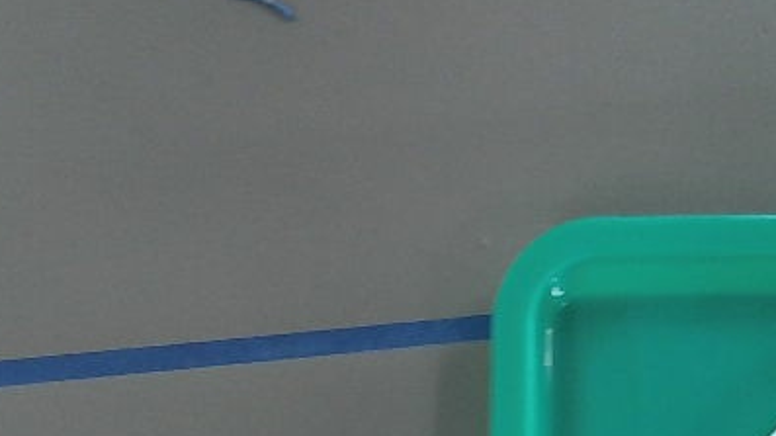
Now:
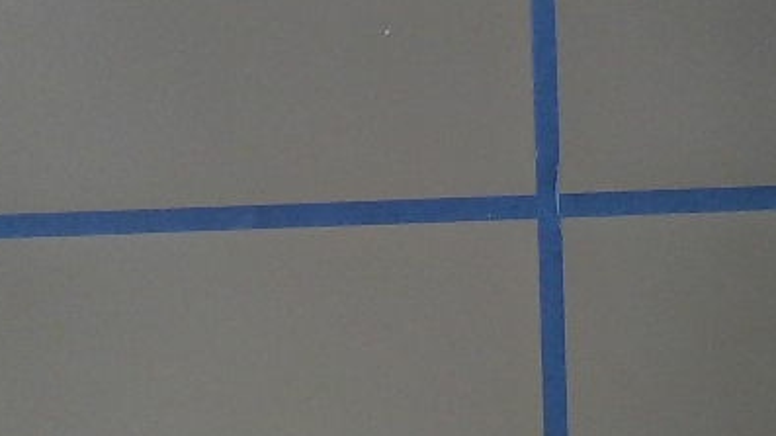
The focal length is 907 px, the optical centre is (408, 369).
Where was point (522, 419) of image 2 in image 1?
out of view
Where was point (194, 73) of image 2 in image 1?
out of view
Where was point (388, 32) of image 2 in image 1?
out of view
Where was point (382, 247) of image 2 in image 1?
out of view
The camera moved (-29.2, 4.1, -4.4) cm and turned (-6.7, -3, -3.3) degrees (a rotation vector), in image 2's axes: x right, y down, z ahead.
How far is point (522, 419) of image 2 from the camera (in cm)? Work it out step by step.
In image 1: out of view, so can't triangulate
Depth by eye ≈ 37.5 cm
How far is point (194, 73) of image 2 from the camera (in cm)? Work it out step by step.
In image 1: out of view, so can't triangulate
Depth by eye ≈ 37.2 cm
